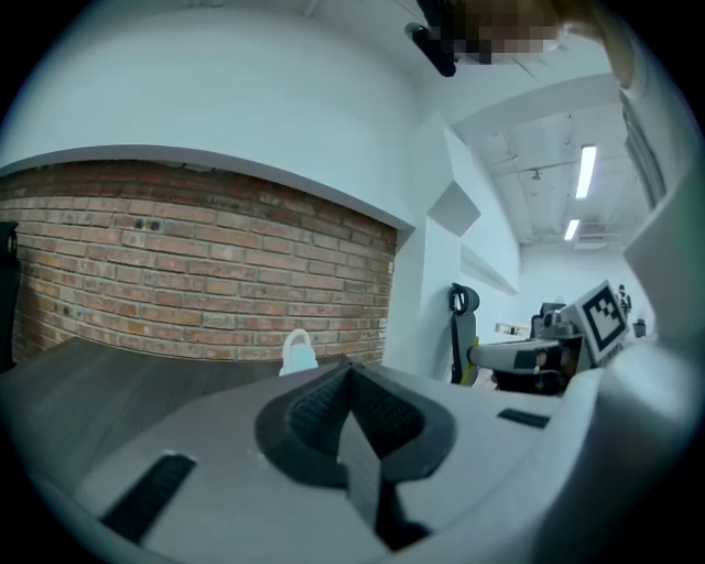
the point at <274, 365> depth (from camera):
53.9 centimetres
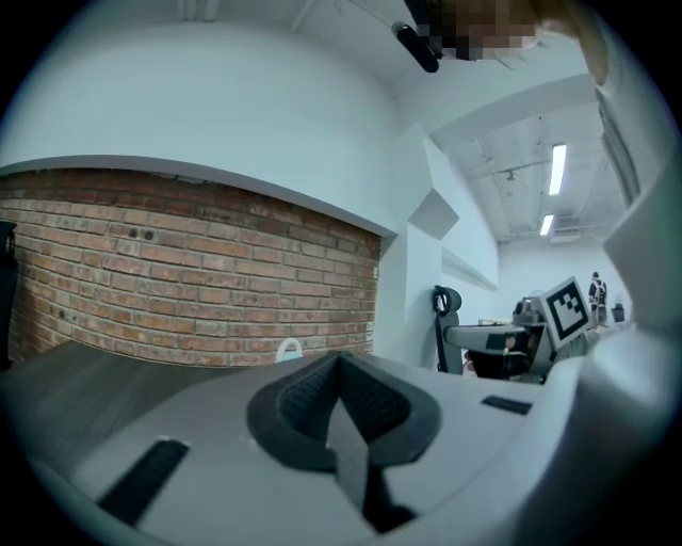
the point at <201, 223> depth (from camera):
45.4 centimetres
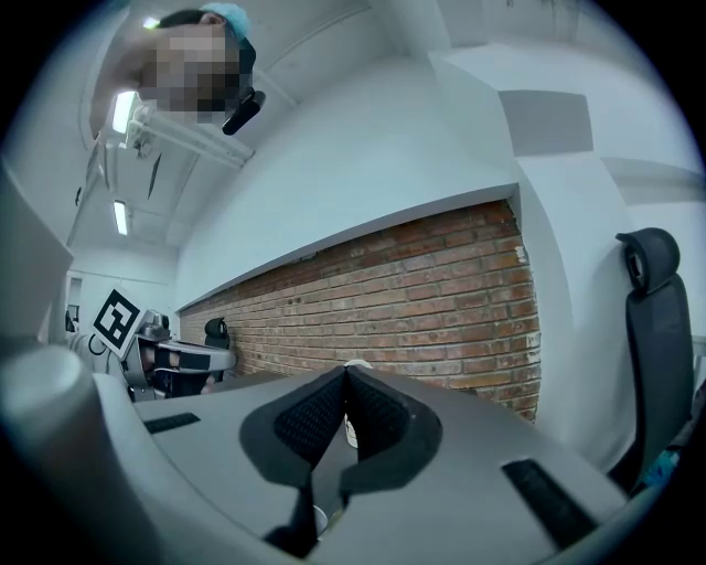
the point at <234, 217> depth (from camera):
124.5 centimetres
